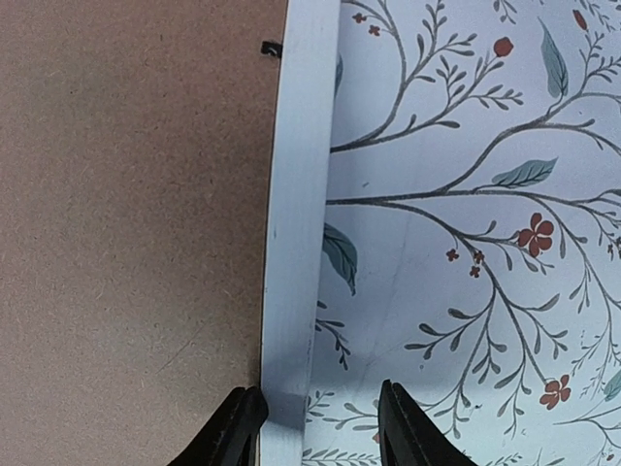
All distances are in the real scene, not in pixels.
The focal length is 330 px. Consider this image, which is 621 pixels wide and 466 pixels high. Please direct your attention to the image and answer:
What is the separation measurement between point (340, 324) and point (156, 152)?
8.0 cm

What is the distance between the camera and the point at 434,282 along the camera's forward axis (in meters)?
0.103

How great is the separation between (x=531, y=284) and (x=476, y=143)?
5.5 centimetres

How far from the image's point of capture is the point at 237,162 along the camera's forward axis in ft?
0.304

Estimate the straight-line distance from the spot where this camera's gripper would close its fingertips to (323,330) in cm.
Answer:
2.4

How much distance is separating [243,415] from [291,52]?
0.106 m

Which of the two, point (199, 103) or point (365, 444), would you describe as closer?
point (199, 103)

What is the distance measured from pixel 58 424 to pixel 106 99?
0.495 feet

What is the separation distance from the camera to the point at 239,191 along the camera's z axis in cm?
9.4

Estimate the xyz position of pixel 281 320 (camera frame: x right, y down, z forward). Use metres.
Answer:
(-0.009, 0.027, 0.098)

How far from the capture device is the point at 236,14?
0.086 metres

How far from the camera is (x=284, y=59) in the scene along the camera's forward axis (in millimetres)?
90

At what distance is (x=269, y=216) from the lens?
96 mm

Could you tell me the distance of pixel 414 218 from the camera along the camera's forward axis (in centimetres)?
10.1

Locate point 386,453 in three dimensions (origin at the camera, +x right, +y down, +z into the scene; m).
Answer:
(0.023, 0.070, 0.086)

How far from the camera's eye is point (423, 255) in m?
0.102

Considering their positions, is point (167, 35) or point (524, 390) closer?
point (167, 35)

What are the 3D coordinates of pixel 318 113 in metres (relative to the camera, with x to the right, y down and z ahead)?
(0.002, -0.034, 0.092)

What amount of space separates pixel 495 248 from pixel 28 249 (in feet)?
0.576

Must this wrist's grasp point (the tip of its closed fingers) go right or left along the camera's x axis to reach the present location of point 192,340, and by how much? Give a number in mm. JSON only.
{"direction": "left", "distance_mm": 41}

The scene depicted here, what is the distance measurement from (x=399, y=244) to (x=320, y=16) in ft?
0.252

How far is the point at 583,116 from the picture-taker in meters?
0.093

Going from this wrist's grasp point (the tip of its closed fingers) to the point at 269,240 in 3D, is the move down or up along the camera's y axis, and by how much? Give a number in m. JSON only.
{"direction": "up", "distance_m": 0.050}

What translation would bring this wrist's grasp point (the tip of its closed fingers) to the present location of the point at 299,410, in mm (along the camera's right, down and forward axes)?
(-6, 9, 9)

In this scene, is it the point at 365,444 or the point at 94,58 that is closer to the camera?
the point at 94,58
